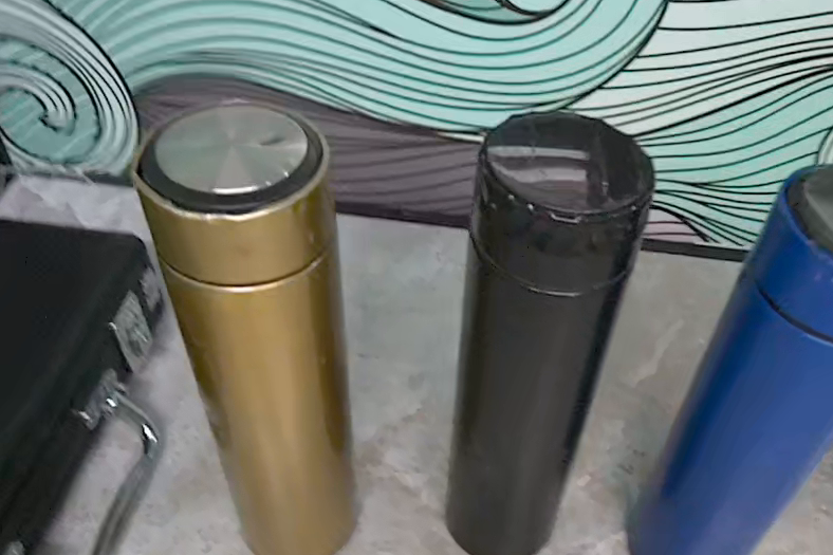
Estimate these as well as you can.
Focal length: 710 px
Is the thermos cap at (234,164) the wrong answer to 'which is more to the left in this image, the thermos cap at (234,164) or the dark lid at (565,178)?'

No.

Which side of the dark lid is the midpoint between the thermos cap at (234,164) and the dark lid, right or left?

Left.

